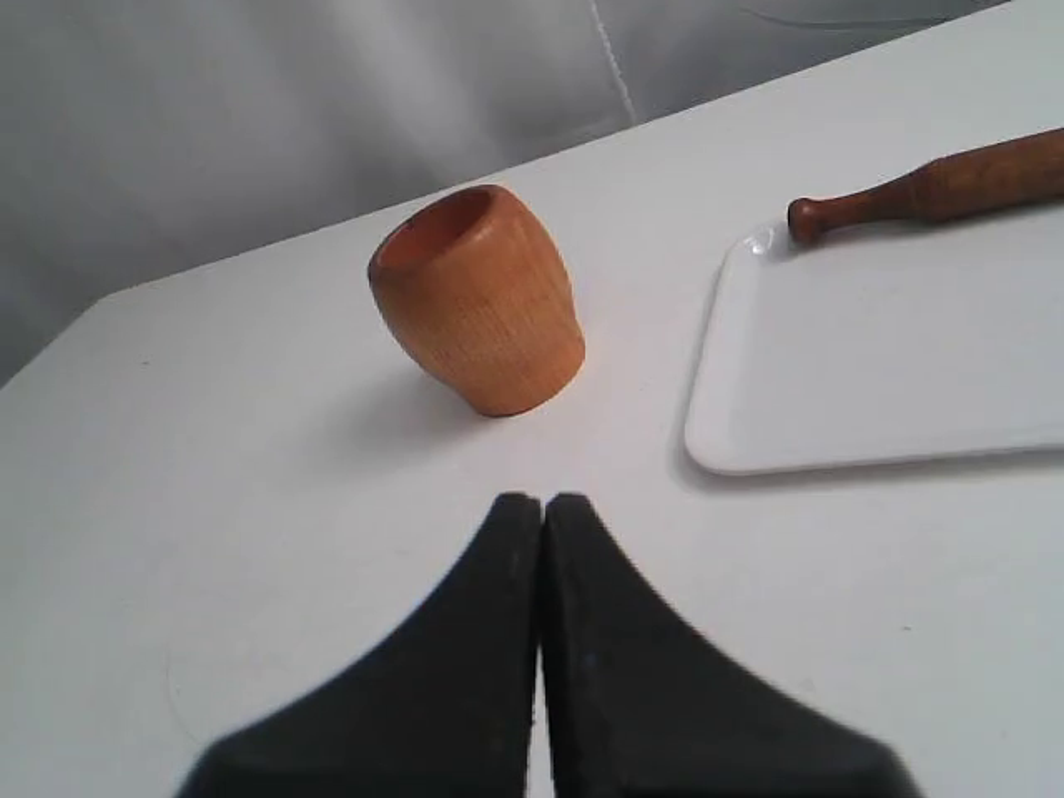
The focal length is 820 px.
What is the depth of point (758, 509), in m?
0.342
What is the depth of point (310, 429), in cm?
57.4
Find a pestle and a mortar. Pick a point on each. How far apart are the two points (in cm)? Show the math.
Pestle: at (931, 187), depth ~ 42.3 cm
Mortar: at (476, 301), depth ~ 40.8 cm
Offset across the image ~ 24.0 cm
Depth offset = 42.3 - 40.8 = 1.5 cm
Distance = sqrt(offset across the image**2 + depth offset**2) = sqrt(24.0**2 + 1.5**2) = 24.0 cm
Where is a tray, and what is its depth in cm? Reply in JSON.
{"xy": [863, 358], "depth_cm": 38.1}
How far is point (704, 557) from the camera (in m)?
0.336
